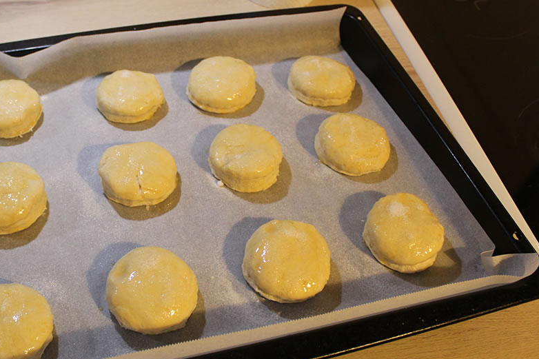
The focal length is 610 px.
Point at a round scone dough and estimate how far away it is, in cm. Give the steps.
Location: (151, 291)
Endpoints: (107, 282), (196, 299)
Size in the image = sqrt((196 - 107)^2 + (299 - 282)^2) = 91 px
Actual size ≈ 5.7 cm
Distance from the camera = focal length * actual size / size in the image = 610 * 5.7 / 91 = 38.2 cm
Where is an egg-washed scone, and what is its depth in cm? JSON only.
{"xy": [6, 328], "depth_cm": 36.7}
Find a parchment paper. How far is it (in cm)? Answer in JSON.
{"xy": [176, 220], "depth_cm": 43.3}
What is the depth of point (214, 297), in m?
0.399
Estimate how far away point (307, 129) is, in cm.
48.6
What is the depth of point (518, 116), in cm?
48.2
